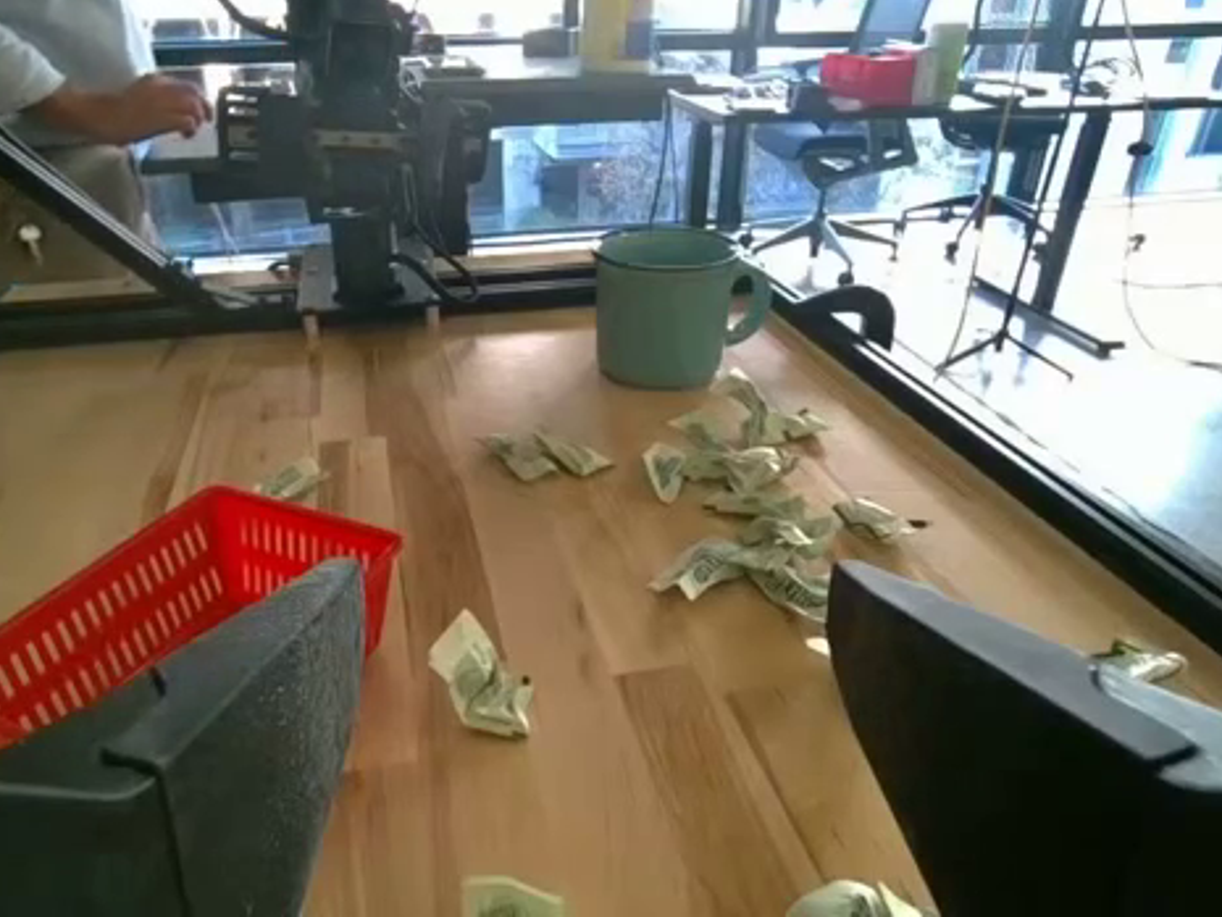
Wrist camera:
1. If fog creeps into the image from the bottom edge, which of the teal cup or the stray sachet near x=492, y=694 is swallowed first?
the stray sachet
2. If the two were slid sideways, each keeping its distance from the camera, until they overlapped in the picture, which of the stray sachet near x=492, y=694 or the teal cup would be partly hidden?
the teal cup
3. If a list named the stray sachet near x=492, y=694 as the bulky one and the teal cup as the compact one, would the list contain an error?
yes
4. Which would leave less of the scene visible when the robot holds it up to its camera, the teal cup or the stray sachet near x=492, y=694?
the teal cup
